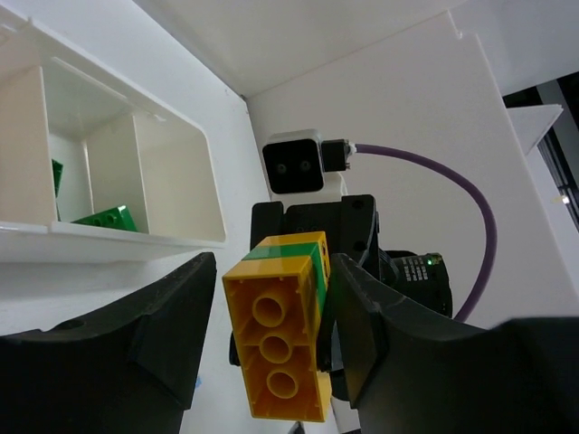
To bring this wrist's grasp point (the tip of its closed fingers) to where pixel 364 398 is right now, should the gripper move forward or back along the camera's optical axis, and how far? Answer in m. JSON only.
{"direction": "back", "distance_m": 0.057}

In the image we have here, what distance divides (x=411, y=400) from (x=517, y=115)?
1537 millimetres

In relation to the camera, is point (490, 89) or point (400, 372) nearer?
point (400, 372)

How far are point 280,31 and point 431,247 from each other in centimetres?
54.6

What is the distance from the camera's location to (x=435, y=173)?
763mm

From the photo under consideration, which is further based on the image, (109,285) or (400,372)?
(109,285)

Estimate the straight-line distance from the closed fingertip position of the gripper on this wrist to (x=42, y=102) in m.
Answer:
0.21

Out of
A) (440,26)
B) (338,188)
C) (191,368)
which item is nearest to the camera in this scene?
(191,368)

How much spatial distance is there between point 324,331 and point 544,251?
73.9cm

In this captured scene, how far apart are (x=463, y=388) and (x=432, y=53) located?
88.8cm

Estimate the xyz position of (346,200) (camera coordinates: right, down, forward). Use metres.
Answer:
(0.036, -0.014, 0.231)

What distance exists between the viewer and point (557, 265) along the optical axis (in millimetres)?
688

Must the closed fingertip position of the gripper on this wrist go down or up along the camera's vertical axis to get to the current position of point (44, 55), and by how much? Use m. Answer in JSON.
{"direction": "up", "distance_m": 0.132}

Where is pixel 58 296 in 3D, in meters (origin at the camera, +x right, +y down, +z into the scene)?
(-0.188, 0.060, 0.282)

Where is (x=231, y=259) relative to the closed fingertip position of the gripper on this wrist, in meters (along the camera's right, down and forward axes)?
(-0.090, 0.043, 0.416)

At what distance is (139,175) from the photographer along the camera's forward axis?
31.3 cm

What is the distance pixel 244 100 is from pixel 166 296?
0.89 metres

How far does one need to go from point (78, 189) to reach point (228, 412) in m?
0.32

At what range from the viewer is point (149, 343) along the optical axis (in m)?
0.08

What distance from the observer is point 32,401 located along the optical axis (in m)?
0.05

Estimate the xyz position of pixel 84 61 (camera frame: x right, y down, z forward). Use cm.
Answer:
(-15.2, -11.9, 25.8)

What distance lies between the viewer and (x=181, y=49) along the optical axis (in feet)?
2.04

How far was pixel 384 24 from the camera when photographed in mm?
771

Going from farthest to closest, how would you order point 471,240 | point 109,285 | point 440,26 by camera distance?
point 440,26 → point 471,240 → point 109,285

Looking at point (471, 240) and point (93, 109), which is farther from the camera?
point (471, 240)

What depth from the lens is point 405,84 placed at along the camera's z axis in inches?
31.38

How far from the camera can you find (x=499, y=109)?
2.423 feet
